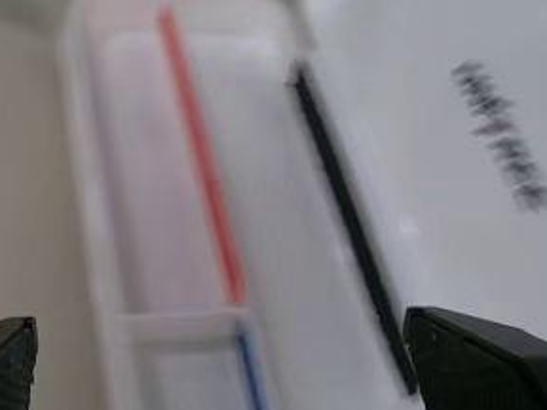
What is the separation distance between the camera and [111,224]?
0.243 m

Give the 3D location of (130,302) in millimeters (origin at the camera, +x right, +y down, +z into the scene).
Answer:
(-44, 30, 228)

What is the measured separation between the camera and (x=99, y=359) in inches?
8.40

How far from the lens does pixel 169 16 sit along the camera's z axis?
299 mm

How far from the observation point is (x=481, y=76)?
0.252 meters

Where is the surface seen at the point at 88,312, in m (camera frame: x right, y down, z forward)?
(-0.056, 0.032, 0.222)

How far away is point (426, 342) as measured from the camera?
10.1 centimetres

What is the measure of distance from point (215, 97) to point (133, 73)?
1.28 inches

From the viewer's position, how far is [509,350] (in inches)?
3.22

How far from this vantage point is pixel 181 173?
262 mm

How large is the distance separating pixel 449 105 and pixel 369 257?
0.183 ft

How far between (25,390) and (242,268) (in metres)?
0.155

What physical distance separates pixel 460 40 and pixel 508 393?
200 millimetres

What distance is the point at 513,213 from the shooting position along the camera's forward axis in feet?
0.778

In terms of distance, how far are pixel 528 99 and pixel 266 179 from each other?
0.088 meters

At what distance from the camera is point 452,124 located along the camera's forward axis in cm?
25.7

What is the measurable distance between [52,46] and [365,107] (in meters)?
0.121

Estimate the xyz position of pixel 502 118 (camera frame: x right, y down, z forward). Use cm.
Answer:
(6.9, -2.6, 24.5)
